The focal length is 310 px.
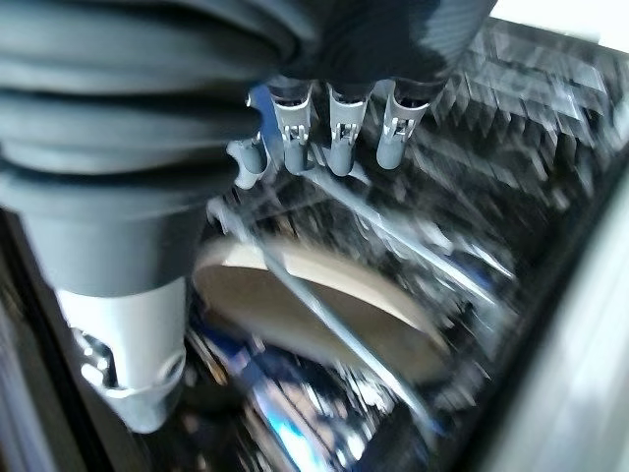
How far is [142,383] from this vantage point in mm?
91

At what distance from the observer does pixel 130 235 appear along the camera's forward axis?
59mm

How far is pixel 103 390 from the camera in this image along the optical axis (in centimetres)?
8.5

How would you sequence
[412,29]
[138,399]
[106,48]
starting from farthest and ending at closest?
[138,399] → [412,29] → [106,48]

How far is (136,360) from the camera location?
0.083 metres

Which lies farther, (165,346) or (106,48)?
(165,346)

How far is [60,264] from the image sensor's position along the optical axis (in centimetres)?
6.2

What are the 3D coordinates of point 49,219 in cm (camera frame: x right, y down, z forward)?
(-4.4, -0.5, 5.4)

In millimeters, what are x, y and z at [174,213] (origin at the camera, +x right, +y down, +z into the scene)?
(-24, -7, 60)

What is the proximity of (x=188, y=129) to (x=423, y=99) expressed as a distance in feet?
0.322

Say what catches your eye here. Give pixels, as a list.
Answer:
- cream plate [280, 313]

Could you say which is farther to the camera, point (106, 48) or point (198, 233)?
point (198, 233)

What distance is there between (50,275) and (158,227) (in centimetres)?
2.6

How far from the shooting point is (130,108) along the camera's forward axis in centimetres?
4.6

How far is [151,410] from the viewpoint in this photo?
102 millimetres

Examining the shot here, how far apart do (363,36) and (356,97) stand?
0.195 feet

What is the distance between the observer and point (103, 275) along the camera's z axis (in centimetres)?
6.5
